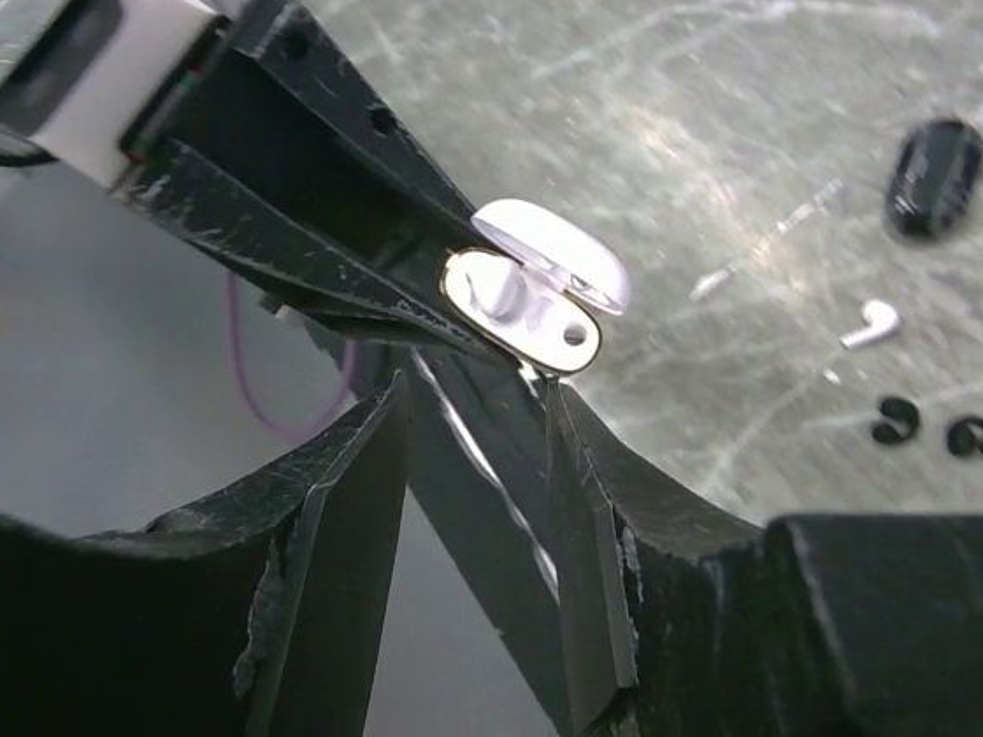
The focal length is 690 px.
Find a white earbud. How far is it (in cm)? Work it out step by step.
Location: (878, 314)
Edges: (860, 347), (889, 305)
Apparent size = sqrt((889 - 860)^2 + (347 - 305)^2) = 51 px
Actual size: about 2.8 cm
Depth = focal length * actual size / apparent size = 690 * 2.8 / 51 = 37.9 cm
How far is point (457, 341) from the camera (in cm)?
22.1
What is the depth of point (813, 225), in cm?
40.6
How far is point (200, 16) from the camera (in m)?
0.196
